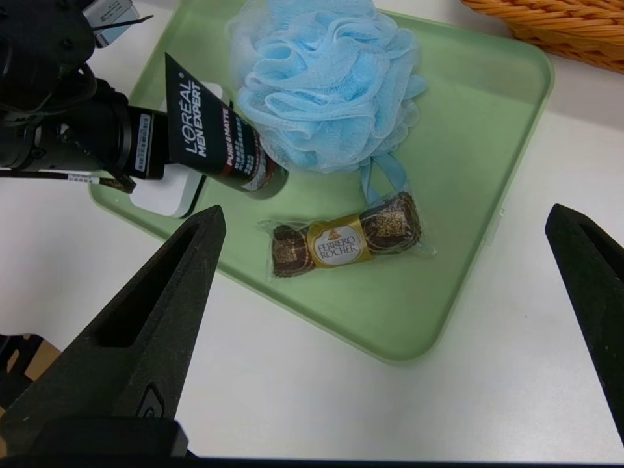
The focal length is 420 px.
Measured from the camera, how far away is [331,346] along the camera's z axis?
0.331 meters

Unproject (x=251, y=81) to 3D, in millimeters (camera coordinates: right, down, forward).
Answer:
(-40, -104, 292)

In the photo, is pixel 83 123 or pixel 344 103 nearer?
pixel 344 103

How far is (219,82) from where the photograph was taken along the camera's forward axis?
0.430m

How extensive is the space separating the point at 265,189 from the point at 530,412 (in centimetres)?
26.2

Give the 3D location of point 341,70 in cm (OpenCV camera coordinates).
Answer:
(2.0, -10.6, 27.2)

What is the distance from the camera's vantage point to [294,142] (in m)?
0.297

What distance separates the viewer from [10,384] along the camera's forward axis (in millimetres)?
597

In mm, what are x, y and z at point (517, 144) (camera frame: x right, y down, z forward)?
(157, -69, 311)

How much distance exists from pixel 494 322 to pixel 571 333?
50 mm

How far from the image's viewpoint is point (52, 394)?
6.8cm

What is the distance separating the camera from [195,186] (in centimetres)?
39.0

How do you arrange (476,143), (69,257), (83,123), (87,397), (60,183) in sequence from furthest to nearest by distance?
(60,183) > (69,257) > (476,143) > (83,123) > (87,397)

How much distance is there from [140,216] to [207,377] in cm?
17.2

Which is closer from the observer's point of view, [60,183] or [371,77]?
[371,77]

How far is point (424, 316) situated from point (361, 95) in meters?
0.164

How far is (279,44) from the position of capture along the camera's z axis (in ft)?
0.901

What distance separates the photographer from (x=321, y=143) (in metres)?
0.291

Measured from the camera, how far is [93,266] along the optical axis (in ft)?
1.442

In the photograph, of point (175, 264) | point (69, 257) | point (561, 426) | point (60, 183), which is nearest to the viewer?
point (175, 264)

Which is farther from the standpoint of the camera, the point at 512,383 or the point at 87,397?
the point at 512,383

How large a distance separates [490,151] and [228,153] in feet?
0.646

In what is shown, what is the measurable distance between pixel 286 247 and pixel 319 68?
0.131m
